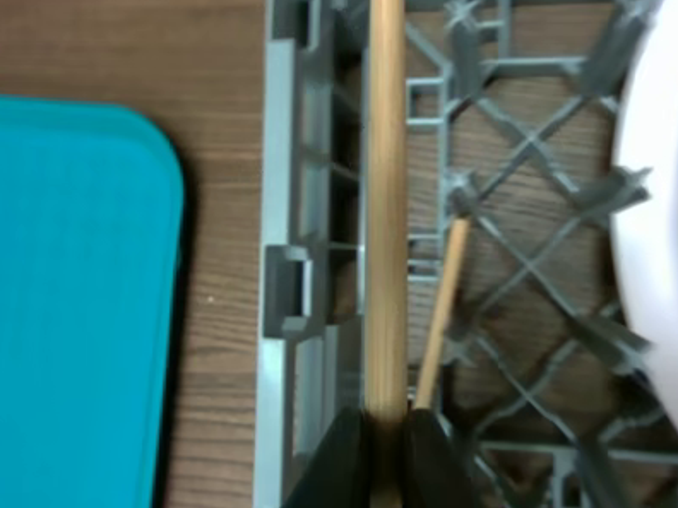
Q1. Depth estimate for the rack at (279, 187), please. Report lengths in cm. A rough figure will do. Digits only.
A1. 18

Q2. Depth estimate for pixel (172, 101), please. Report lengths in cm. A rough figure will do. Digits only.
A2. 30

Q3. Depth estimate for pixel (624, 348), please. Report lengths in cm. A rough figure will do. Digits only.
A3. 18

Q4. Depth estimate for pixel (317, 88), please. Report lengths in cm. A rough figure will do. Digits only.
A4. 20

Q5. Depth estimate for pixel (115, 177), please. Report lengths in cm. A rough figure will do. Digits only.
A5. 31

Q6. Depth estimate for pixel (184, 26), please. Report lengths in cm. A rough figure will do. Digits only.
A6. 30

